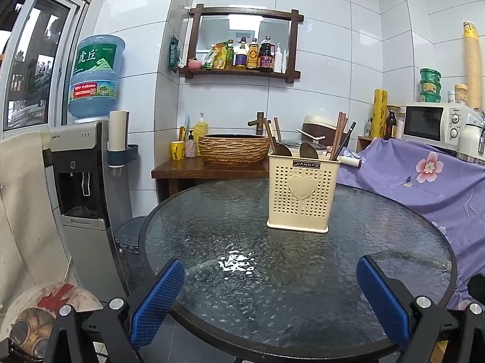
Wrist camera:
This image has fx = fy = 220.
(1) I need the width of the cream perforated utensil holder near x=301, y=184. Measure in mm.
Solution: around 130 mm
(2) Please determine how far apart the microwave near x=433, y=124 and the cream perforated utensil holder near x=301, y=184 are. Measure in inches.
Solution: around 38.3 in
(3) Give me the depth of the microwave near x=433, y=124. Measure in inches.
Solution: around 33.3 in
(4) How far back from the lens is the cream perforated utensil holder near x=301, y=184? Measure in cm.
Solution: around 41.9 cm
